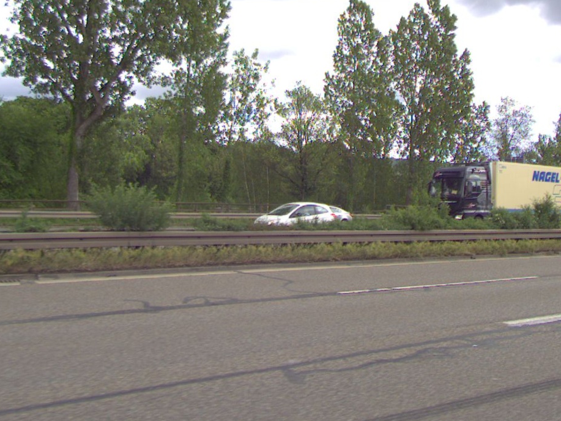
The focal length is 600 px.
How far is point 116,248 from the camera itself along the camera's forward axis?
12387 millimetres

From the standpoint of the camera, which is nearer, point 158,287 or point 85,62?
point 158,287

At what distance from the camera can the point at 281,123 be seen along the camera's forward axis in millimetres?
47600

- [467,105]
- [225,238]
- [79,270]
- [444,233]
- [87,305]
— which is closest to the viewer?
[87,305]

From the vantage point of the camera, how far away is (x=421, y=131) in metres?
53.5

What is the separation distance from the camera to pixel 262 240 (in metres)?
14.6

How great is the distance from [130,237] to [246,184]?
40.2 meters

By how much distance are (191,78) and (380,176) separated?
25.9 m

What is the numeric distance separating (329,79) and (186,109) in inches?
617

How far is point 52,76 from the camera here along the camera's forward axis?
37.3 meters

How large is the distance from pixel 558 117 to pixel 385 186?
28.4 m

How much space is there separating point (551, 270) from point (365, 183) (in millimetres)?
47238

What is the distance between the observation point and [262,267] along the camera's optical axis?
43.1ft

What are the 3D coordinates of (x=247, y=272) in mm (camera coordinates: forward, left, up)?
(12293, 672, -1209)

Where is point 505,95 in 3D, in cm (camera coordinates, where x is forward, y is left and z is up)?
(6738, -2512, 1237)

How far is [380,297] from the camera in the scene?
9.26 metres

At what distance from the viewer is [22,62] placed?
1384 inches

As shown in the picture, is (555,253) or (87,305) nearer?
(87,305)

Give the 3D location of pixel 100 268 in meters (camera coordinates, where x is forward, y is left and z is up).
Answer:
(11.76, 3.52, -1.08)

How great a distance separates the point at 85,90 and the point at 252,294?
29.3m

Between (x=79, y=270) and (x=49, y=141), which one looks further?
(x=49, y=141)

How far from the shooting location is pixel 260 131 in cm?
5407

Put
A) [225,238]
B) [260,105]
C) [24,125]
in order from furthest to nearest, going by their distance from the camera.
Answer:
[260,105] → [24,125] → [225,238]
